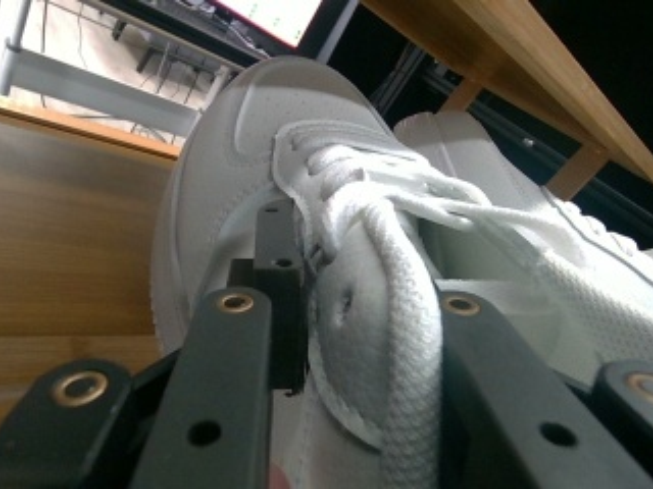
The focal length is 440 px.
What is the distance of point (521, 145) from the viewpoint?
4.065ft

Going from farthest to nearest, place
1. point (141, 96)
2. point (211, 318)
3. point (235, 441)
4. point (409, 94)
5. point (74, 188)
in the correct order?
point (141, 96)
point (409, 94)
point (74, 188)
point (211, 318)
point (235, 441)

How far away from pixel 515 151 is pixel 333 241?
4.221ft

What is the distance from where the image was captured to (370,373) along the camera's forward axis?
3.05 inches

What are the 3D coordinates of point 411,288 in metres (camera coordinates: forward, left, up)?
(0.078, -0.014, -0.008)

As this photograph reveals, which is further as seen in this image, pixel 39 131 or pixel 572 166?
pixel 572 166

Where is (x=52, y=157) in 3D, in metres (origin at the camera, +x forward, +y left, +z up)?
(0.261, 0.170, 0.054)

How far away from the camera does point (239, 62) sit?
3.950 feet

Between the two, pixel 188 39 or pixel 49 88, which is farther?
pixel 49 88

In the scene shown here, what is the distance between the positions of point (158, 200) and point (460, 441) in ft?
0.901

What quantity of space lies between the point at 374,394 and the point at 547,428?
30mm

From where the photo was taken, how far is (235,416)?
0.052 metres

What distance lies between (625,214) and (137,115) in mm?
1672

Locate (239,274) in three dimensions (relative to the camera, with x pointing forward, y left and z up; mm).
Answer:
(93, 19, -6)

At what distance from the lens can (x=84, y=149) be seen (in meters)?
0.288

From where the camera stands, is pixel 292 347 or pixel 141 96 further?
pixel 141 96

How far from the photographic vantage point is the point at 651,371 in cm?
6.4

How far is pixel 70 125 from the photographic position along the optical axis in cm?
29.3

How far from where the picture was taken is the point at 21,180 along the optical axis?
0.756ft

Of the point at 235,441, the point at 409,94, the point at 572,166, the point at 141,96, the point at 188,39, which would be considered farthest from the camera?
the point at 141,96

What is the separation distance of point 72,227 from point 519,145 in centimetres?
123.7

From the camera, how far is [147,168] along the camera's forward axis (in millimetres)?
317
